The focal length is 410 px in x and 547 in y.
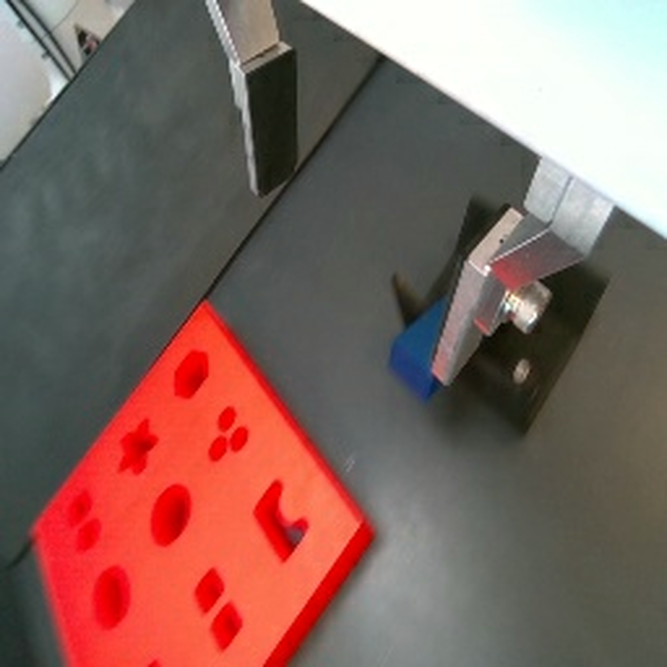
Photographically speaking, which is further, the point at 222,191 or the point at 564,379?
the point at 222,191

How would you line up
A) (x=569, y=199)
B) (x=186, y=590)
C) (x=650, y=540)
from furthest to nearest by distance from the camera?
(x=186, y=590) > (x=650, y=540) > (x=569, y=199)

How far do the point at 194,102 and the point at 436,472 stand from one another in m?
0.38

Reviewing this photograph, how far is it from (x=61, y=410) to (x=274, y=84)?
1.412 feet

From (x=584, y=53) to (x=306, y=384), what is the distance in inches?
13.74

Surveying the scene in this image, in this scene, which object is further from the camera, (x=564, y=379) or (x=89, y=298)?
(x=89, y=298)

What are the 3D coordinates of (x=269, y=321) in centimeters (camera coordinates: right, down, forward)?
(-6.0, -1.2, 43.7)

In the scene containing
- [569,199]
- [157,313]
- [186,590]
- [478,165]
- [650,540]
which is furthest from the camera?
[157,313]

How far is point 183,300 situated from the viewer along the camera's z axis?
0.47 m

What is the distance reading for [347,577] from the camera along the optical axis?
0.33 m

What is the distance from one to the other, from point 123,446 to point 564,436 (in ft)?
1.25

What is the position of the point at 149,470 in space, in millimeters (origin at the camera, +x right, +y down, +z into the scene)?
(-158, 90, 364)

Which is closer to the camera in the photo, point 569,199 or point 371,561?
point 569,199

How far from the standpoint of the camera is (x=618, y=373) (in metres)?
0.31

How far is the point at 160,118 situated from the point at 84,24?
0.21 meters

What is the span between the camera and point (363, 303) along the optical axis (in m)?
0.41

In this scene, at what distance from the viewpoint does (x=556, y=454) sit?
0.31m

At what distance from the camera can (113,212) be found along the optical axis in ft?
1.42

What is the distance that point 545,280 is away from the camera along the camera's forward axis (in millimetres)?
333

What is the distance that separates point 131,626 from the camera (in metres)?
0.32

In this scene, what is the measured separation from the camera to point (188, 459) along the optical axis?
35.4 centimetres

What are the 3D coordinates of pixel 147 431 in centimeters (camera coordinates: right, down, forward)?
(-17.0, 6.8, 38.6)

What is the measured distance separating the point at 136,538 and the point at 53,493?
16.9 centimetres
